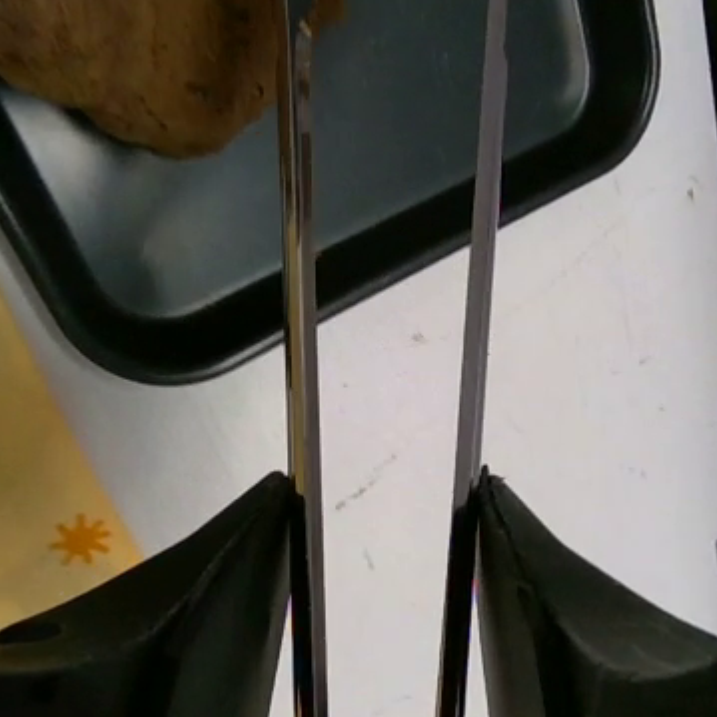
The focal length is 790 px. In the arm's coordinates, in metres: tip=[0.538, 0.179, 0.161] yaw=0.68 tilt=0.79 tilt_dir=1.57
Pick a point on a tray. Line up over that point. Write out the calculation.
Tray: at (146, 252)
Going straight down, the gripper lands at: (195, 358)
Error right in the picture ≈ -0.007 m
Error up in the picture ≈ 0.031 m
Picture right, in the arm's axes = (cos(yaw), sin(yaw)) = (cos(0.68), sin(0.68)) = (0.778, 0.629)
Picture up, in the arm's axes = (-sin(yaw), cos(yaw)) = (-0.629, 0.778)
Move = error right · picture right + error up · picture up = -0.007 · (0.778, 0.629) + 0.031 · (-0.629, 0.778) = (-0.025, 0.020) m
Target = tip + move = (0.538, 0.179) + (-0.025, 0.020) = (0.513, 0.199) m
Length of the move = √((-0.025)² + 0.020²) = 0.032 m
Already lined up (within 0.02 m)? 0.032 ≥ 0.02, so no
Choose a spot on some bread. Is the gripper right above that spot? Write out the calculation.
Bread: at (132, 16)
Going straight down, the gripper lands at: (195, 358)
Error right in the picture ≈ -0.020 m
Error up in the picture ≈ 0.090 m
Picture right, in the arm's axes = (cos(yaw), sin(yaw)) = (cos(0.68), sin(0.68)) = (0.778, 0.629)
Picture up, in the arm's axes = (-sin(yaw), cos(yaw)) = (-0.629, 0.778)
Move = error right · picture right + error up · picture up = -0.020 · (0.778, 0.629) + 0.090 · (-0.629, 0.778) = (-0.072, 0.057) m
Target = tip + move = (0.538, 0.179) + (-0.072, 0.057) = (0.466, 0.236) m
Length of the move = √((-0.072)² + 0.057²) = 0.092 m
Lined up (within 0.02 m)? 0.092 ≥ 0.02, so no
